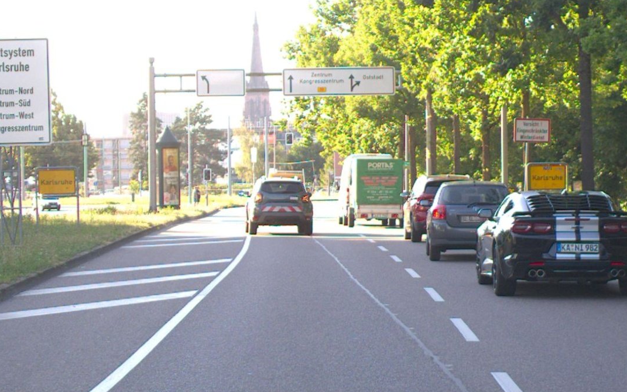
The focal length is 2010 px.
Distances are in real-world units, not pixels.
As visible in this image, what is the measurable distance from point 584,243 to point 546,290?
2616 millimetres

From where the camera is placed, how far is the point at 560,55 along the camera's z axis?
51808mm

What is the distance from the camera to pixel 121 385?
14.5m

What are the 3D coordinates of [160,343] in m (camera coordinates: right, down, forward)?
(-1.37, 1.32, 18.04)

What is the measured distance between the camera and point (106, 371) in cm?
1552

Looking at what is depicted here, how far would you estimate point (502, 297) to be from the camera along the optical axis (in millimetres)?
24777

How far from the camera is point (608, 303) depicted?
2379 centimetres

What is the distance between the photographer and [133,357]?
16667mm

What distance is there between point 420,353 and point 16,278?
31.7ft

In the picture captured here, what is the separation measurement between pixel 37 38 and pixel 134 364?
2241cm

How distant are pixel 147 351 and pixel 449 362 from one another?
273 cm

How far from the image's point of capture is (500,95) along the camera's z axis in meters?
64.6

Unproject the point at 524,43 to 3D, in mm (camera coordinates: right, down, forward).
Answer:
(5618, -4028, 53404)

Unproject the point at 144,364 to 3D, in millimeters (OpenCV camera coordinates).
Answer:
(-1344, 1339, 16056)

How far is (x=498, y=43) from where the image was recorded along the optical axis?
53.2 metres

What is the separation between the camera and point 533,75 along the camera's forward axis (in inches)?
2074

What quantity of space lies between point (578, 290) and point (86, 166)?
24600mm
